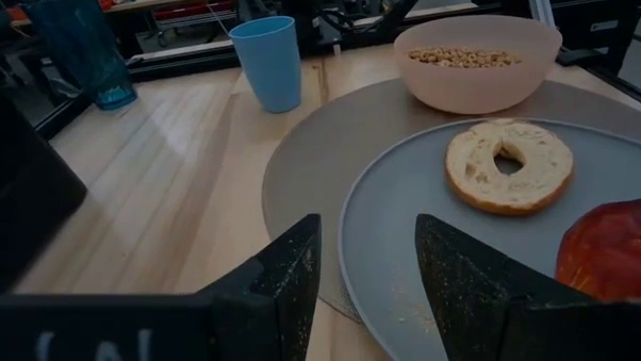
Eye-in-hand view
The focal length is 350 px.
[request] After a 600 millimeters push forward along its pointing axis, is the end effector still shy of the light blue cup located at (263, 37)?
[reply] No.
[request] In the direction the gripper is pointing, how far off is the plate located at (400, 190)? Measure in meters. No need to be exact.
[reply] Looks like 0.17 meters.
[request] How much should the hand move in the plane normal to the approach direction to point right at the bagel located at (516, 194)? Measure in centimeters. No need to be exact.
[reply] To line the gripper up with the bagel located at (516, 194) in its own frame, it should move 12 centimeters to the right and 5 centimeters down.
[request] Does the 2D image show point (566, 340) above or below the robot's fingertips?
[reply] In the 2D image, point (566, 340) is below the robot's fingertips.
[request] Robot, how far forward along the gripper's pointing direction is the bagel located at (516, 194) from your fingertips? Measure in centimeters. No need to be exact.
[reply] That'd be 14 centimeters.
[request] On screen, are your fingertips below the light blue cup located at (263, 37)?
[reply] Yes.
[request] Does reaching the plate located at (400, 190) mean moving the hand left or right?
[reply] Right, judging by the image.
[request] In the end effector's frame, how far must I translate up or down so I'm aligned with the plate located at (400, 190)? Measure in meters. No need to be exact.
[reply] For the arm to point straight at the plate located at (400, 190), its up/down shift in the gripper's frame is 0.06 meters down.
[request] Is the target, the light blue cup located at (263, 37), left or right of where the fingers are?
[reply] It's left for the light blue cup located at (263, 37).
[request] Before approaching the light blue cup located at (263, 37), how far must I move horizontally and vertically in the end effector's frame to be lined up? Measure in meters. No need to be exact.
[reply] The alignment correction needed for the light blue cup located at (263, 37) in the gripper frame is 0.10 meters to the left and 0.07 meters up.
